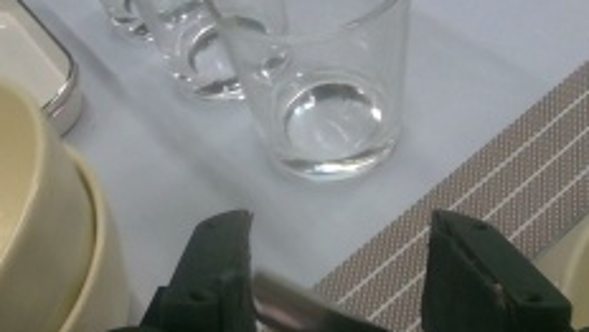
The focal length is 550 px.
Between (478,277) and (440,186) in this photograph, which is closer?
(478,277)

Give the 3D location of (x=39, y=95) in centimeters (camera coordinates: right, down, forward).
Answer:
(-13.9, -3.8, 30.3)

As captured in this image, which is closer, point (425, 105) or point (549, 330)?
point (549, 330)

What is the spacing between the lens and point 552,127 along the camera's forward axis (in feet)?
0.796

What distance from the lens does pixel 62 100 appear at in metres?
0.275

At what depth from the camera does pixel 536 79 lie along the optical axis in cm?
26.1

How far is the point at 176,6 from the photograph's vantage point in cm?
23.7

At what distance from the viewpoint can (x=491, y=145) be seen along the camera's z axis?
24.2 cm

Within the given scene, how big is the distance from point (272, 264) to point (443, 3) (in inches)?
6.90

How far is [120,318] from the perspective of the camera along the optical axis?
180 mm

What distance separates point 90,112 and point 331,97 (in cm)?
15.7

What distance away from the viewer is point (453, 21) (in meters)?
0.295

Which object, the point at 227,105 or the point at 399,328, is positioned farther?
the point at 227,105

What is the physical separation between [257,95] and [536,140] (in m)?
0.123

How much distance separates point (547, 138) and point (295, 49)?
126 mm

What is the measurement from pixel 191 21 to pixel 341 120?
0.272 feet

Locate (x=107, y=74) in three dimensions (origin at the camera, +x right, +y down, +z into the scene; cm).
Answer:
(-10.5, -5.1, 31.4)

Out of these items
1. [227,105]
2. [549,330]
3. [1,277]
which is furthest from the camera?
[227,105]

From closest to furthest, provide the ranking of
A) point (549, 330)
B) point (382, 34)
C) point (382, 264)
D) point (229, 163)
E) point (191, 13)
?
point (549, 330)
point (382, 34)
point (382, 264)
point (191, 13)
point (229, 163)

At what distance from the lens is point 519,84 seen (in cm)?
26.1

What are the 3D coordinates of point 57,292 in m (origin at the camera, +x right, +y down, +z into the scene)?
(-0.064, 0.034, 0.146)

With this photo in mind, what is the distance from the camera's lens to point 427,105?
0.263m

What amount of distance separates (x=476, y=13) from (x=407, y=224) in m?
0.134
